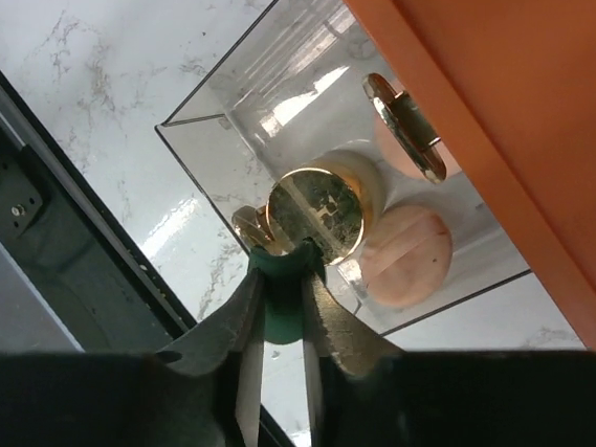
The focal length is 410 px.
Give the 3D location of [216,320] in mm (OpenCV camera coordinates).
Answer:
(-19, 23, 97)

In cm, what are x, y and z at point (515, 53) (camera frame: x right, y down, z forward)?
(4.4, -3.5, 8.4)

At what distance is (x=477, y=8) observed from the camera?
0.275ft

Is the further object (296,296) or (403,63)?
(296,296)

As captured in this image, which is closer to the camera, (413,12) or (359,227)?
(413,12)

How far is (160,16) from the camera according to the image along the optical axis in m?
0.271

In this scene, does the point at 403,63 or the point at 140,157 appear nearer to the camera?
the point at 403,63

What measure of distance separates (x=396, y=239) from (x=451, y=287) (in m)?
0.058

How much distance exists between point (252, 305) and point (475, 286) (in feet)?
0.604

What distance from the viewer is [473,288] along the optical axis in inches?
9.80

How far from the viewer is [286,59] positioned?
0.248 m

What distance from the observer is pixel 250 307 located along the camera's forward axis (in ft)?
0.350

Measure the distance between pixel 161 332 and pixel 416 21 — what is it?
34.5cm

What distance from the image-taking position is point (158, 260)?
0.342 m

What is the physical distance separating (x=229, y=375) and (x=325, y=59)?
0.216 m

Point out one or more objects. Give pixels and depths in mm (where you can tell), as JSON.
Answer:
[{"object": "clear drawer", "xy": [239, 49]}, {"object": "green disc", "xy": [287, 307], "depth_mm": 143}, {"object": "orange box", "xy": [500, 86], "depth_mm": 86}]

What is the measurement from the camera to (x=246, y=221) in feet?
0.771

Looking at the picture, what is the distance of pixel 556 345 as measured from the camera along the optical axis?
9.50 inches
